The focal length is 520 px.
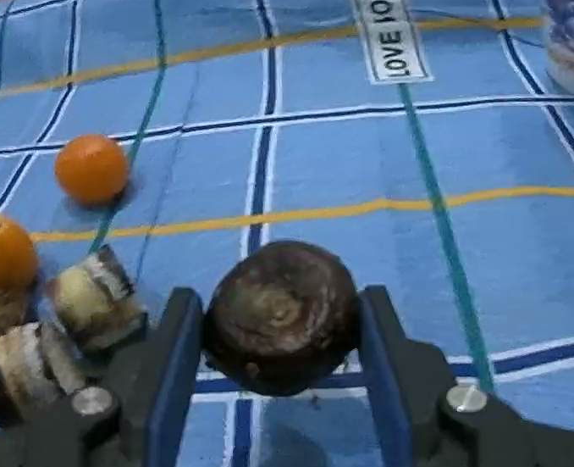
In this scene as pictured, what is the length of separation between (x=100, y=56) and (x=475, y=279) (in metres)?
0.306

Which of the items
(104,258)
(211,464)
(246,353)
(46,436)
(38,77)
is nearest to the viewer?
(46,436)

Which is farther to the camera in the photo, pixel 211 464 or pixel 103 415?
pixel 211 464

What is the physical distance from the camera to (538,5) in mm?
294

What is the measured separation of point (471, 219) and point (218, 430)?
0.126 m

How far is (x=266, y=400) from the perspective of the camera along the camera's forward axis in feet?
0.525

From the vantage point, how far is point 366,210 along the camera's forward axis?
214 mm

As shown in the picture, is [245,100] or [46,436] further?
[245,100]

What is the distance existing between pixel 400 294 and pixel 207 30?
241 millimetres

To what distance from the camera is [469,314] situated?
0.554 ft

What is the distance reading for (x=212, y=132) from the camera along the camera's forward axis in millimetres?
279

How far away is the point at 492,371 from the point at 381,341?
0.072 m

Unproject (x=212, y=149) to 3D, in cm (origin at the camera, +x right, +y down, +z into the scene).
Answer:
(-3.9, -4.4, 26.8)

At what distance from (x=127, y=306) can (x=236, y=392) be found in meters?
0.048

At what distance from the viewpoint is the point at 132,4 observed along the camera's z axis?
345 mm

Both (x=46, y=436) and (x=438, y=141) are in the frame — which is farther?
(x=438, y=141)

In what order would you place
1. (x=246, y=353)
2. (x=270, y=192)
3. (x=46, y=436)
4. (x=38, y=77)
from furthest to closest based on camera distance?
(x=38, y=77), (x=270, y=192), (x=246, y=353), (x=46, y=436)

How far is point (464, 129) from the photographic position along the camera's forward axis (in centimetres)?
24.7

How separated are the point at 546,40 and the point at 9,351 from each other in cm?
30.3

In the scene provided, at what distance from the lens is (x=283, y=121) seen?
0.276m

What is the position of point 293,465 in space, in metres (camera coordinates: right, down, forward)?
(0.002, 0.068, 0.141)

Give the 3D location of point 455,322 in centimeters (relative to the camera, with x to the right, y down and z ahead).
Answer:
(5.6, 3.1, 16.7)

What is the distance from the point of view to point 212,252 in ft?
0.699
